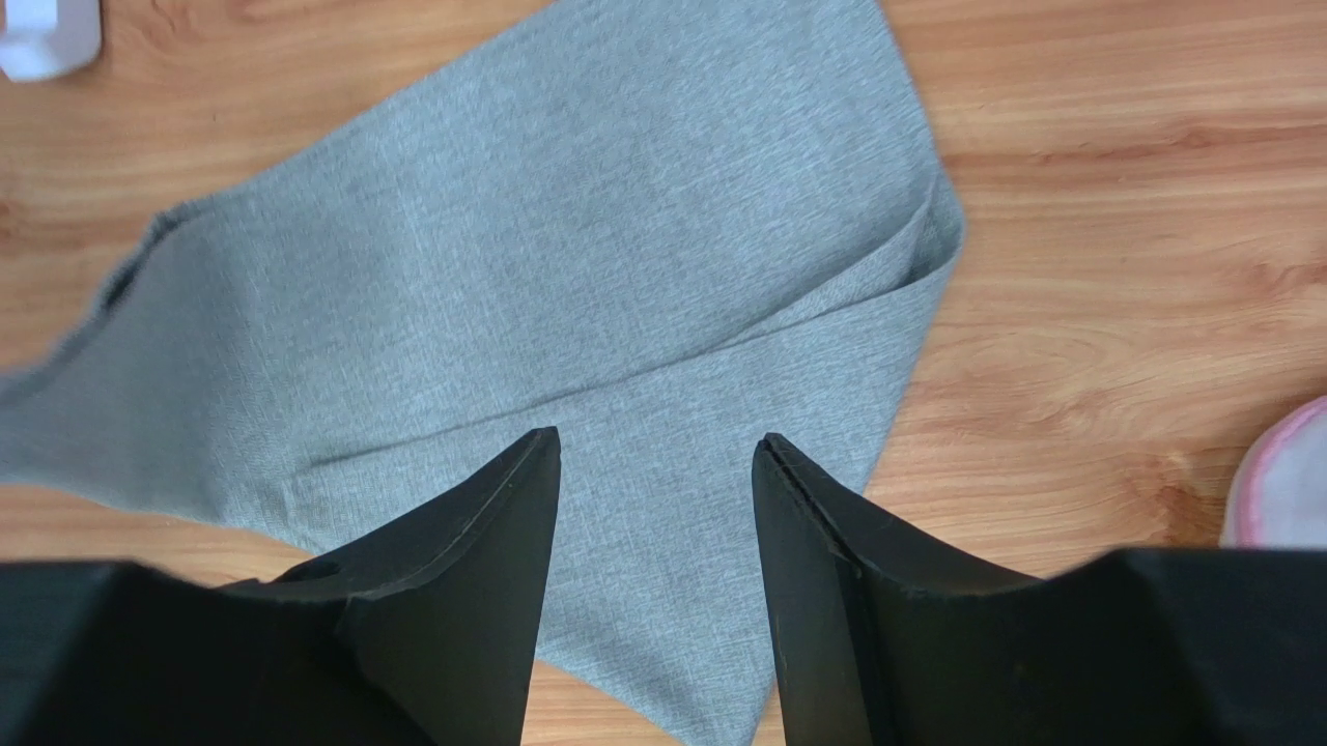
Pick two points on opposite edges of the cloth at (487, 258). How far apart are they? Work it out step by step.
Actual size ≈ 30.3 cm
Edges: (263, 172), (893, 415)
Apparent size = √((893 - 263)² + (415 - 172)²) = 675 px
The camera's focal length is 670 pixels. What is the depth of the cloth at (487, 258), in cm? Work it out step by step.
Distance from the camera = focal length · actual size / apparent size = 670 · 30.3 / 675 = 30.1 cm
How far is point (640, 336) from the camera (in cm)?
29.3
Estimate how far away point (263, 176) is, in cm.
30.9
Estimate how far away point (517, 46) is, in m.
0.29
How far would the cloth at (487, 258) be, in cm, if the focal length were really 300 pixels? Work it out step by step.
Distance from the camera = focal length · actual size / apparent size = 300 · 30.3 / 675 = 13.5 cm
